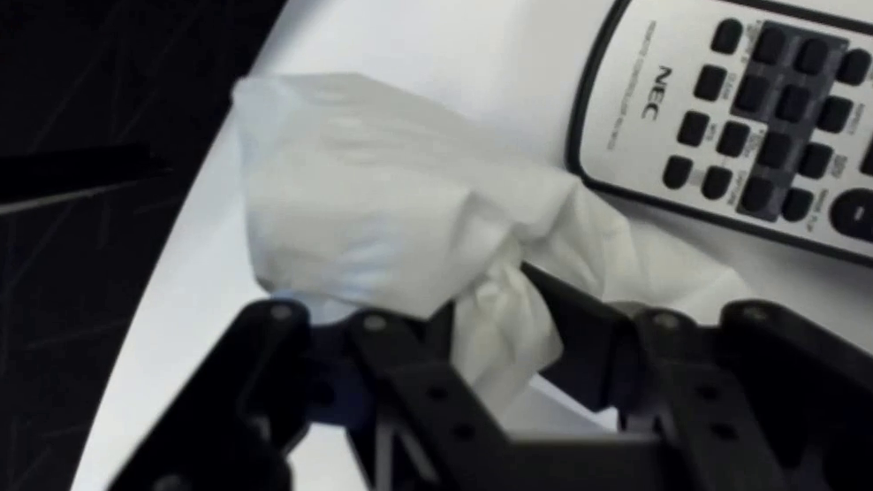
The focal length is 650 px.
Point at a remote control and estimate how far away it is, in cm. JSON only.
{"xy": [748, 121], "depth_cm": 15.6}
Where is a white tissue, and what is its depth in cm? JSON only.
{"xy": [403, 212], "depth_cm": 13.8}
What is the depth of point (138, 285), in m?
1.009
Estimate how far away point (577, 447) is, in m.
0.090
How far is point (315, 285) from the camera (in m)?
0.141
